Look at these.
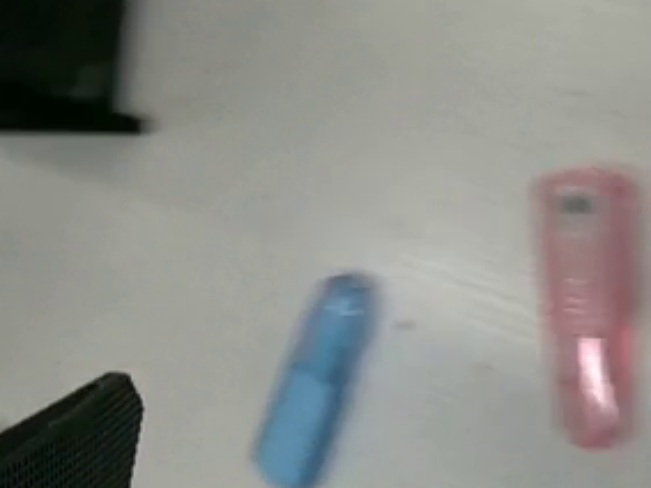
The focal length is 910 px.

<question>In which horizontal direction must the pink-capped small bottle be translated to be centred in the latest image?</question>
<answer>left</answer>
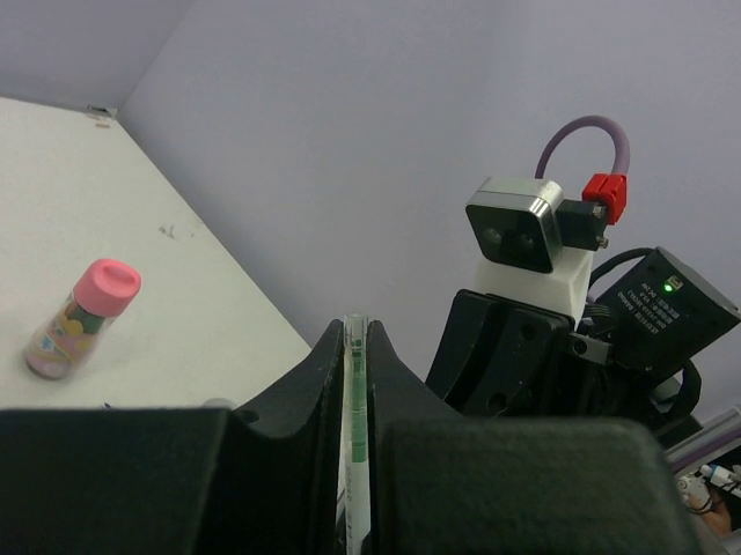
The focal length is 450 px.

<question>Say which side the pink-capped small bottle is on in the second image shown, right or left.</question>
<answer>left</answer>
